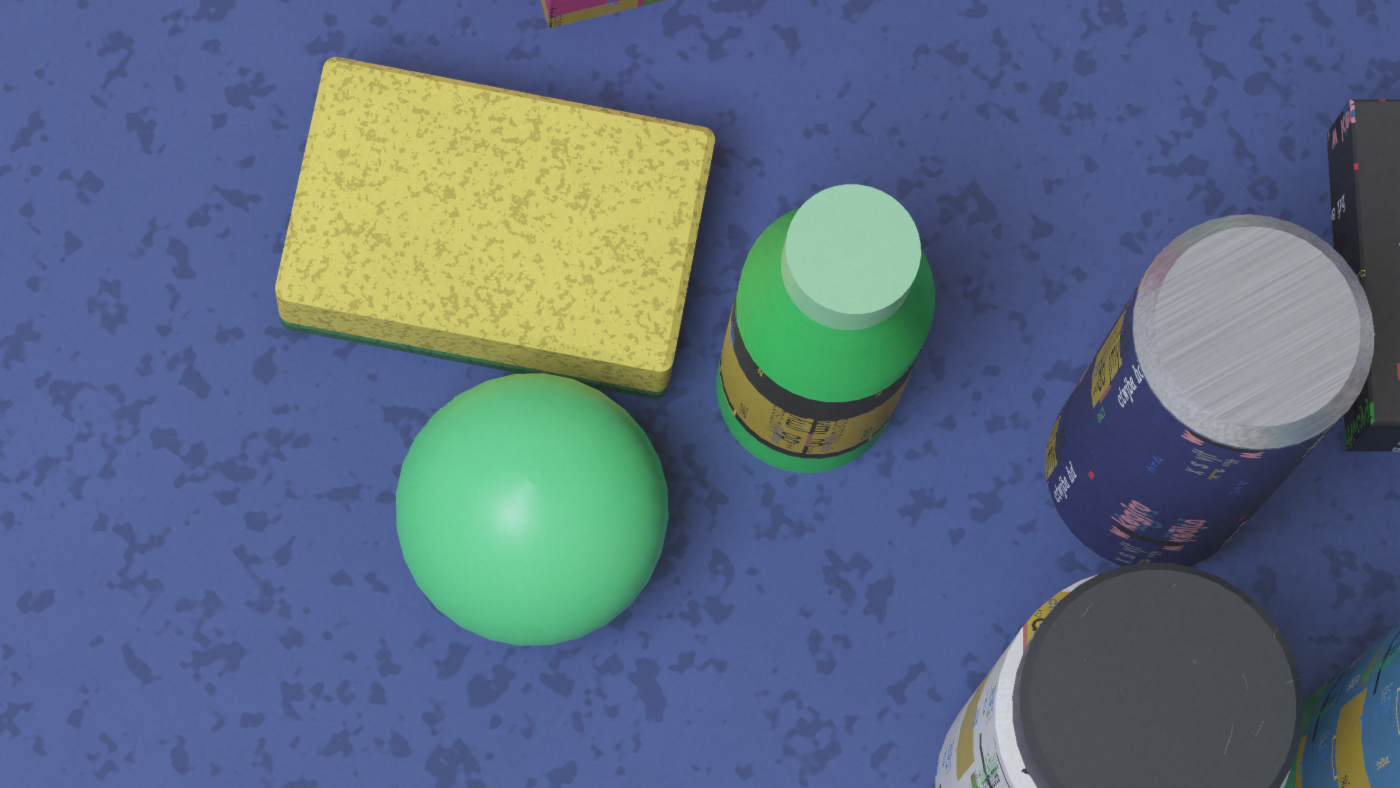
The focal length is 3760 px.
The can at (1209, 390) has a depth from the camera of 81 cm.
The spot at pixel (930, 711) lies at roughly 92 cm from the camera.
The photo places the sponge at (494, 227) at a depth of 92 cm.
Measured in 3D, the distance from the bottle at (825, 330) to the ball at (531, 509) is 8 cm.
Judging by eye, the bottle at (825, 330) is 84 cm from the camera.
